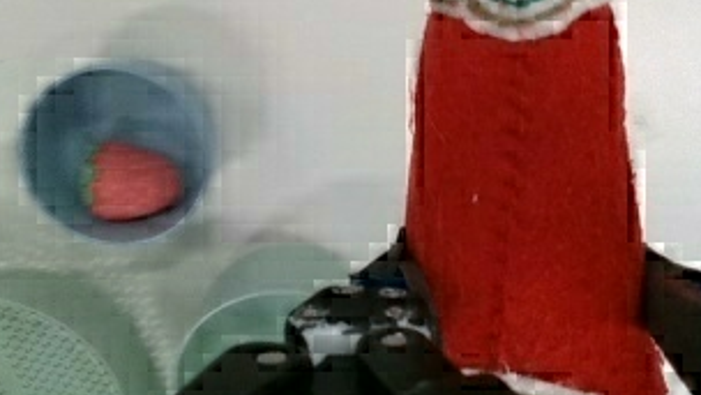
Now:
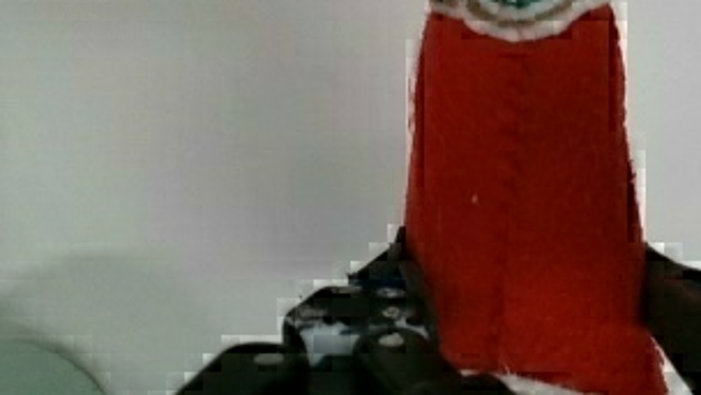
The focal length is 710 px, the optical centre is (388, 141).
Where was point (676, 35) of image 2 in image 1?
[392, 120]
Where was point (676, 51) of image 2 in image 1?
[391, 131]
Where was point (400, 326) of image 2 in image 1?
on the gripper
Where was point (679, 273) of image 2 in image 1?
on the gripper
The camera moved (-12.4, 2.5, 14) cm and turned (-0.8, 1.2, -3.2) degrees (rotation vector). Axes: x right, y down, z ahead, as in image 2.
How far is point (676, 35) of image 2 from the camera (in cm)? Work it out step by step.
Match in image 1: (392, 120)
Lens distortion: small
With the camera's turn undone = (392, 120) rotated by (0.8, -1.2, 3.2) degrees = (379, 110)
Shift in x = 379 − 676 = -297 px
Pixels from centre = 379 − 388 = -9 px
Depth = (focal length × move right − pixels from centre × move ahead) ÷ shift = (710 × (-12.4) − (-9) × 14) ÷ (-297) = (-8804 − (-126)) ÷ (-297) = -8678 ÷ (-297) = 29.2 cm
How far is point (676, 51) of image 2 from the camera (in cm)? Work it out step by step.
Match in image 1: (391, 131)
Lens distortion: small
With the camera's turn undone = (391, 131) rotated by (0.8, -1.2, 3.2) degrees = (377, 121)
Shift in x = 377 − 676 = -299 px
Pixels from centre = 377 − 388 = -11 px
Depth = (focal length × move right − pixels from centre × move ahead) ÷ shift = (710 × (-12.4) − (-11) × 14) ÷ (-299) = (-8804 − (-154)) ÷ (-299) = -8650 ÷ (-299) = 28.9 cm
